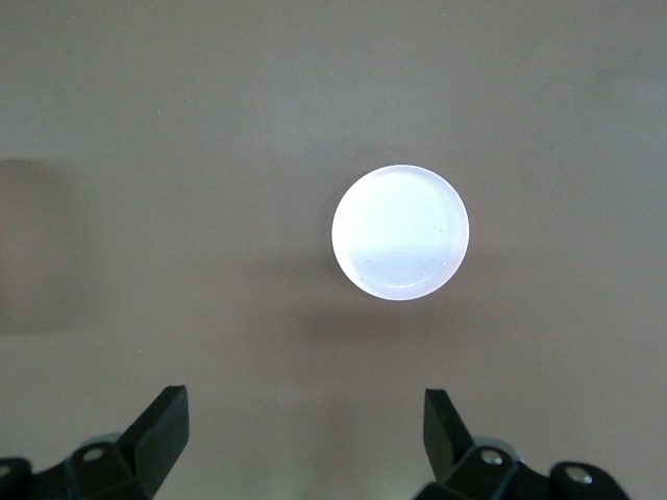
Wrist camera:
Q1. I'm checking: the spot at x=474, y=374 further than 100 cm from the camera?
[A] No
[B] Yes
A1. A

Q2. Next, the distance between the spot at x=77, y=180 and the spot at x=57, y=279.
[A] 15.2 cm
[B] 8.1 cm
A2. A

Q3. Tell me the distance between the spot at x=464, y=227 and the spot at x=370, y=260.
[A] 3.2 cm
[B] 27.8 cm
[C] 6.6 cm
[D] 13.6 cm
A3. D

